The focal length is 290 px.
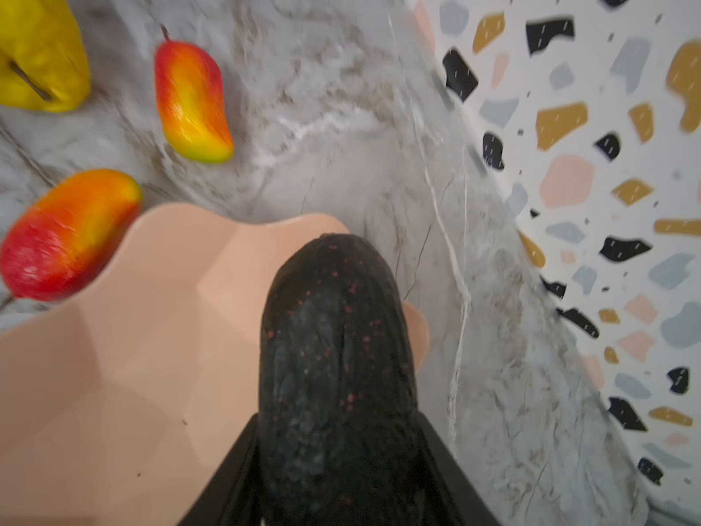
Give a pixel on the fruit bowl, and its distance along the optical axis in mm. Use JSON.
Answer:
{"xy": [107, 364], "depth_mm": 159}

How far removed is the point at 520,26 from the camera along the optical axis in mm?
310

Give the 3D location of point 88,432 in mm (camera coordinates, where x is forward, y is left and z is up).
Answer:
(153, 141, -86)

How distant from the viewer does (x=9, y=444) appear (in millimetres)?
125

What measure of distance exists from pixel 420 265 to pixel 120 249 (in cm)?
25.1

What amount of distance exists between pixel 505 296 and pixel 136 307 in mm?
366

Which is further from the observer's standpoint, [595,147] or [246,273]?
[595,147]

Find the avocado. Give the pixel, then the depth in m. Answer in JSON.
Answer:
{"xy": [334, 342], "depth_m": 0.064}

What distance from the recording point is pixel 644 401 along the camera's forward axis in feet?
1.359

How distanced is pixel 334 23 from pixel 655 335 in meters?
0.491

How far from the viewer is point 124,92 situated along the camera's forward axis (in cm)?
20.7

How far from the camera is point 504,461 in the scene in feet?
1.074

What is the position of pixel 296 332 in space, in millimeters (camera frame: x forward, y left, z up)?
(65, 12, -14)

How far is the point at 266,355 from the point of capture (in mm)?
68

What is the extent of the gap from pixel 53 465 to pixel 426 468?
0.609 ft

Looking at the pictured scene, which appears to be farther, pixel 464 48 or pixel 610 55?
pixel 464 48

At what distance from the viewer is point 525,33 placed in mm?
310

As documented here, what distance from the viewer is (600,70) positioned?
11.26 inches
